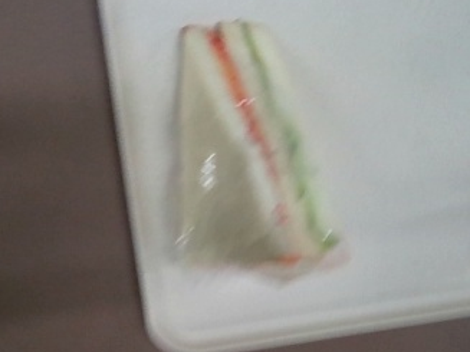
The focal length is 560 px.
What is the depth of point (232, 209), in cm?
35.5
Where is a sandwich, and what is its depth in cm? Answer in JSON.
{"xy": [250, 203], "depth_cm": 34.3}
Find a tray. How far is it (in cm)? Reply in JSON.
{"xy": [441, 30], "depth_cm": 33.1}
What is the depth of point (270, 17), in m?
0.321
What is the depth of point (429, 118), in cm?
35.0
